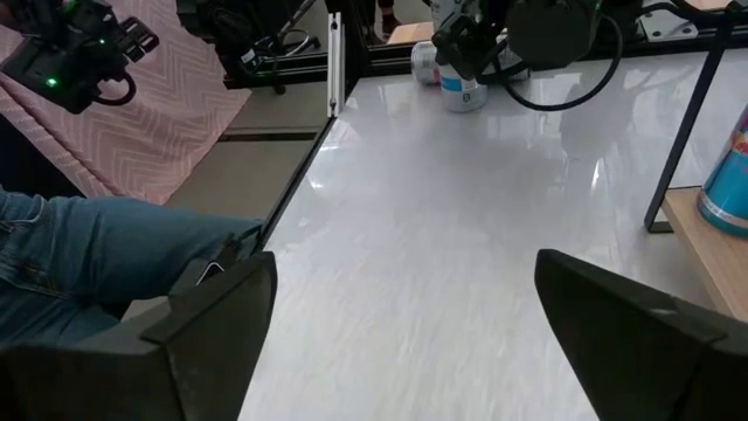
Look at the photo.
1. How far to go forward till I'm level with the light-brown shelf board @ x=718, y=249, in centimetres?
12.8 centimetres.
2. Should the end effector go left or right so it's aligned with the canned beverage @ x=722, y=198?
Right.
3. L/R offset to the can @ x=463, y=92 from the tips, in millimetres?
Right: 105 millimetres.
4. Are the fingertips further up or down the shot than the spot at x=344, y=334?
Up.
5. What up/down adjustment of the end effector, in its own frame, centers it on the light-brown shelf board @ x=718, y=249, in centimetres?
Down: 5.5 centimetres.
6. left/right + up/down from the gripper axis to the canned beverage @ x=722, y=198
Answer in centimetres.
Right: 21.8 centimetres; down: 2.3 centimetres.
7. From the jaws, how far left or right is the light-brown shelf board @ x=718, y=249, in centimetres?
Right: 21.8 centimetres.
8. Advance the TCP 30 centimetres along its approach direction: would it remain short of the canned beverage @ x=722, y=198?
No.
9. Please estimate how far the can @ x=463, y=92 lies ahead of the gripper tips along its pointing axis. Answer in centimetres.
40.4 centimetres.
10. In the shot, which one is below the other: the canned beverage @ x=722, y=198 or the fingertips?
The fingertips.
